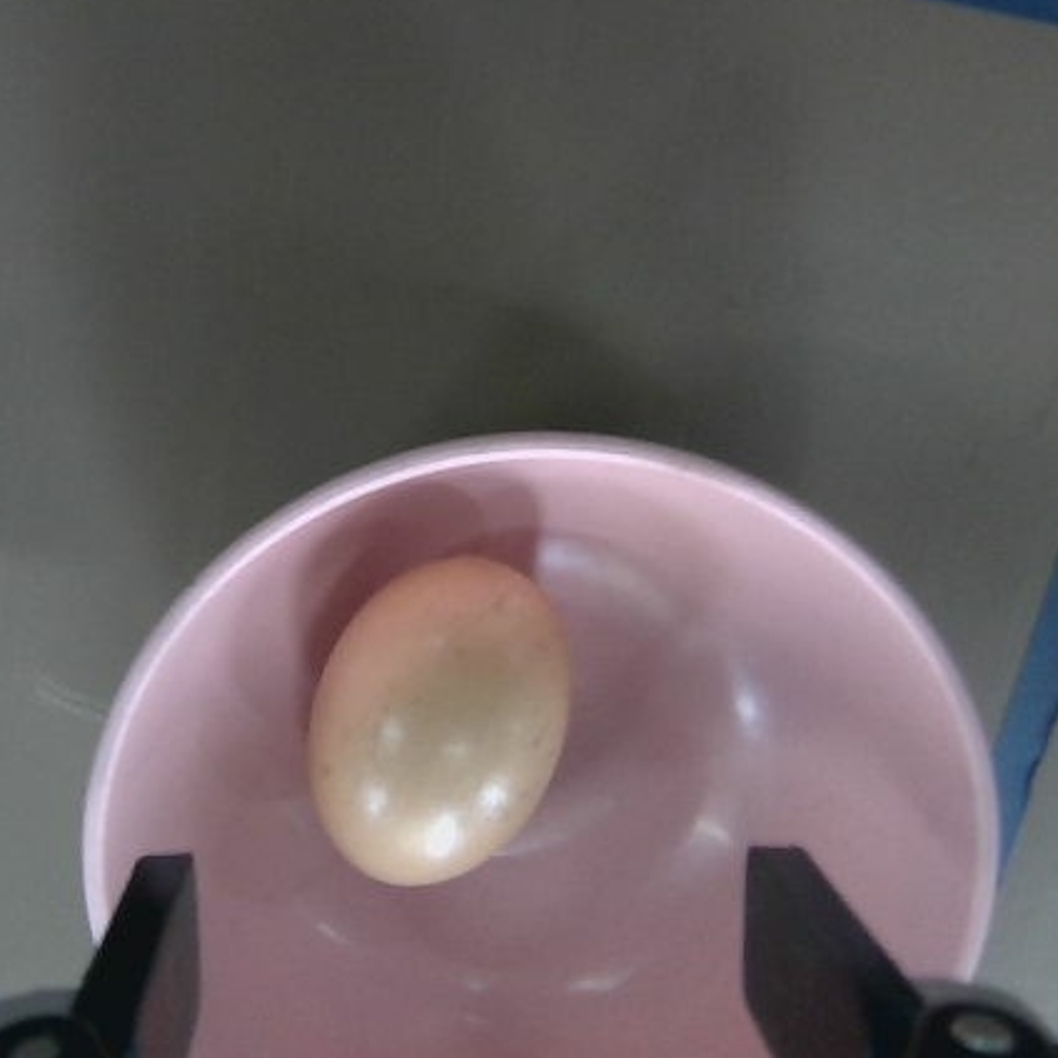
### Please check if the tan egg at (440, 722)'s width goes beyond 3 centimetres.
Yep

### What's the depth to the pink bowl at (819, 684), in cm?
Around 18.9 centimetres

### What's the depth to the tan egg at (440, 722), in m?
Around 0.189 metres

